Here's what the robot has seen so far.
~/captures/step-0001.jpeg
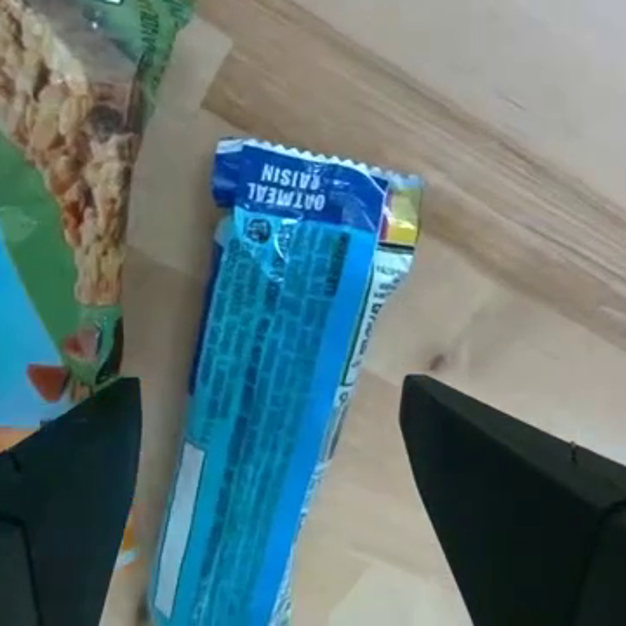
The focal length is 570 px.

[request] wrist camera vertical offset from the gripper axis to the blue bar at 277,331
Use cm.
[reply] 1.6 cm up
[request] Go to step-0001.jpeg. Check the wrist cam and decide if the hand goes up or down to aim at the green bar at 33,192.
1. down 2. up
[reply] 2
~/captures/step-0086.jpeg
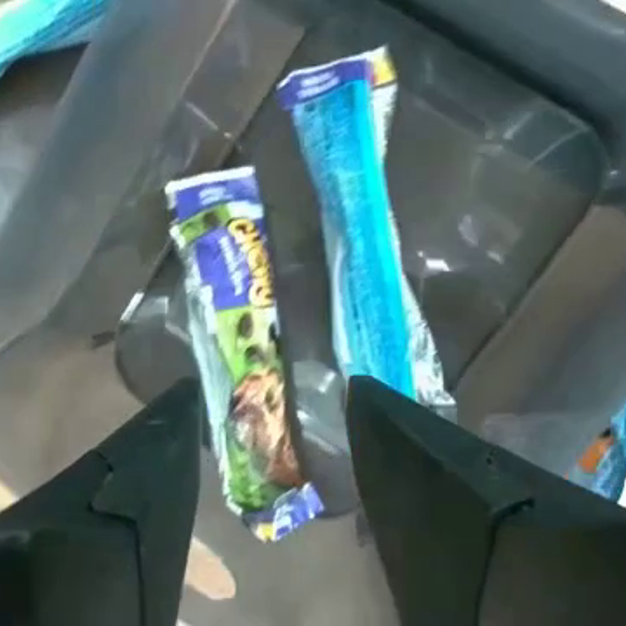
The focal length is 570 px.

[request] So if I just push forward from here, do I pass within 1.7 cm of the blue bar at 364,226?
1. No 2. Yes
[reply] 1
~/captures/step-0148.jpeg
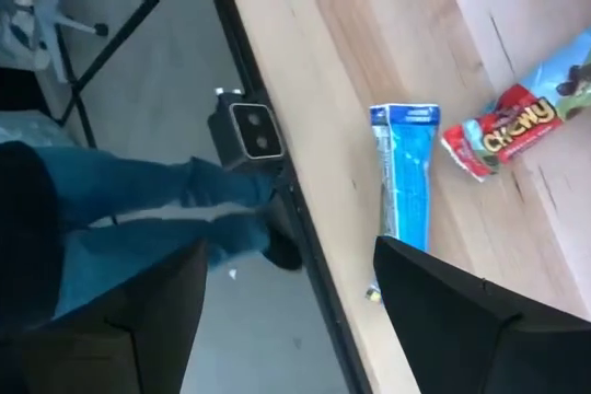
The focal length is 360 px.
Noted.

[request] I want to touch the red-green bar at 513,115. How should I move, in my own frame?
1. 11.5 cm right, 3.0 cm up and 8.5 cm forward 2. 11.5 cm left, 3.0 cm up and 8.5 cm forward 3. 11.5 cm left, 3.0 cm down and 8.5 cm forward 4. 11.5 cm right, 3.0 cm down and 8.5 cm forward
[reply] 1
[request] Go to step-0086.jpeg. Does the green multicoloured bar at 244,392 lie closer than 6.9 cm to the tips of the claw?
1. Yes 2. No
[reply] 2
